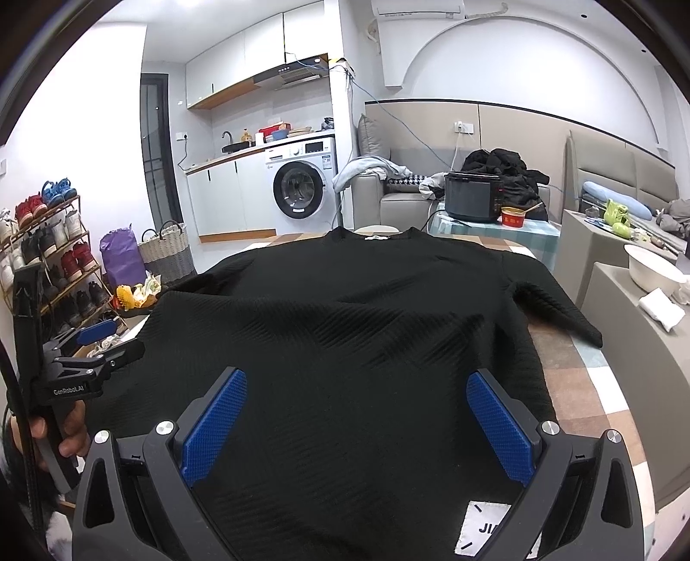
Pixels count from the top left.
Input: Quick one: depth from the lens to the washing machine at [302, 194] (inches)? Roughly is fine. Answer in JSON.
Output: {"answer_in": 91}
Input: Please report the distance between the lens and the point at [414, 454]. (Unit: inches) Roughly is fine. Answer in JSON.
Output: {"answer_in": 7}
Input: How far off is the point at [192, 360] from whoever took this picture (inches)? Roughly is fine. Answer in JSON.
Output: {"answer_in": 11}
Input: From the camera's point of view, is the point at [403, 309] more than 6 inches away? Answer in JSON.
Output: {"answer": true}
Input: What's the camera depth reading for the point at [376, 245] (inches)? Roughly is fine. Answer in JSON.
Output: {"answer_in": 22}
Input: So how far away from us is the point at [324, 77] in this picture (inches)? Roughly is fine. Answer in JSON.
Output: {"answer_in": 88}
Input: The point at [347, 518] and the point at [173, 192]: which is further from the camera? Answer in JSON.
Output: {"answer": "point at [173, 192]"}
